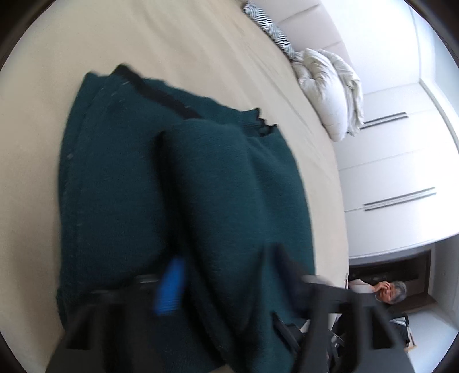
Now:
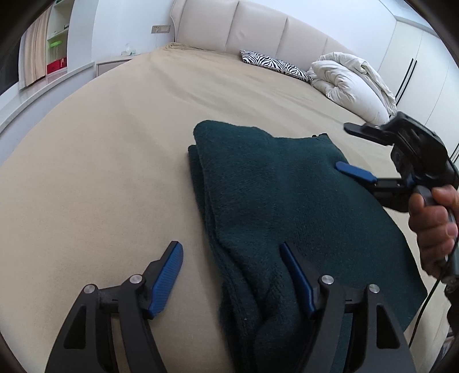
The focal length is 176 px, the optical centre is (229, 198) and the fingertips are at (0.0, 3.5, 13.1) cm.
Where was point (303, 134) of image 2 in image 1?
[243, 103]
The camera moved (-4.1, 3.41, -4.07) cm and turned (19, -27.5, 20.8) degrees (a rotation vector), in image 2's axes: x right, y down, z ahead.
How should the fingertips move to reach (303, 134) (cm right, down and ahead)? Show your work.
Match in image 1: (243, 103)
Lens distortion: significant, but it mostly cancels in the depth
Without the rotation = (243, 103) rotated by (-19, 27.5, -20.8) degrees = (303, 148)
Parallax in y = 148 - 134 = 14 px
Pixels from centre = 148 - 198 = -50 px
Depth = (focal length × move down - pixels from centre × move ahead) / parallax = (176 × 3.41 - (-50) × (-4.07)) / 14 = (600.16 - 203.5) / 14 = 396.66 / 14 = 28.3 cm
Right of the camera ≈ 13.5 cm
Down from the camera ≈ -11.6 cm
Offset = (right, down, depth) - fingertips = (13.5, -11.6, 28.3) - (0.0, 3.5, 13.1) = (13.5, -15.1, 15.2) cm
If I closed now, would that point be between the fingertips? no
